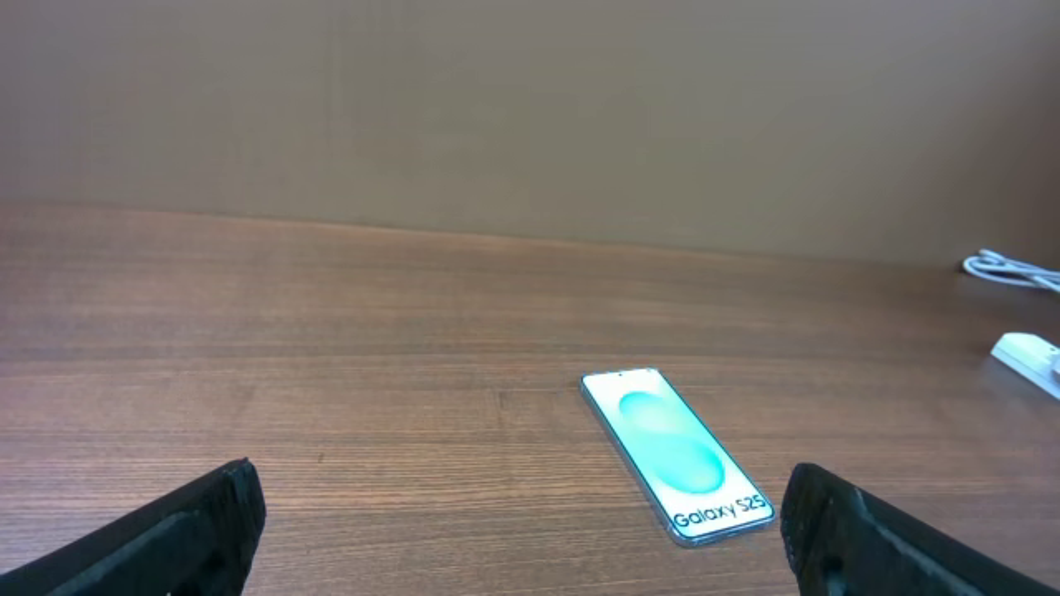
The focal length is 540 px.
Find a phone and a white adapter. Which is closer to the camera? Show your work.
Phone: at (713, 505), depth ≈ 31.6 cm
White adapter: at (1021, 350), depth ≈ 53.0 cm
Compare the depths: 31.6 < 53.0
Answer: phone
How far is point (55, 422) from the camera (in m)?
0.304
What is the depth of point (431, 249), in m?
0.568
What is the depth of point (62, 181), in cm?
52.0
